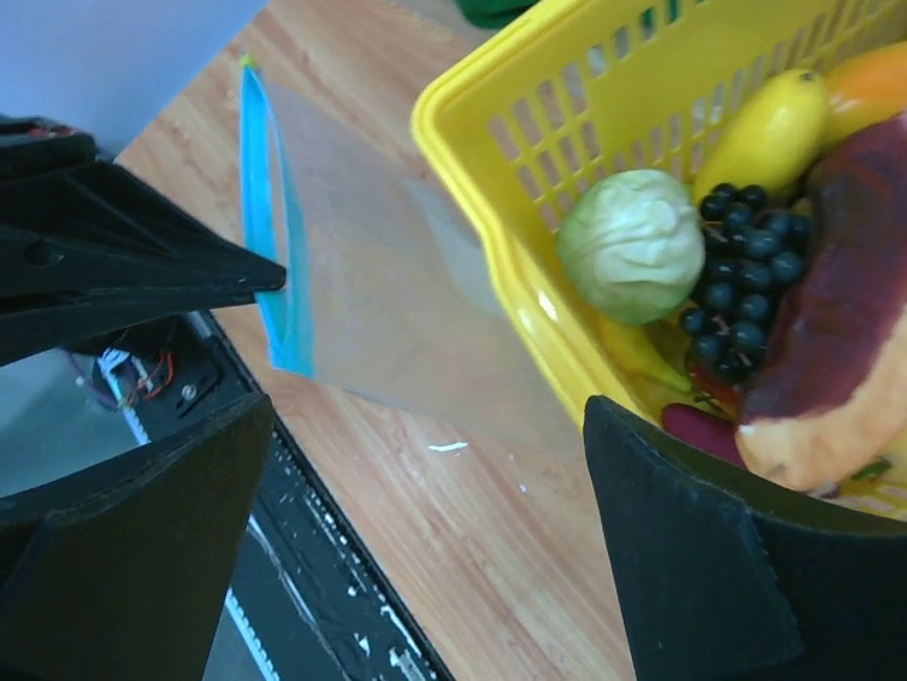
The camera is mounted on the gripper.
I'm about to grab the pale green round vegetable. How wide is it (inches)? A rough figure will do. 3 in
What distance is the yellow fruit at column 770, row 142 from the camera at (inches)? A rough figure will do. 14 in
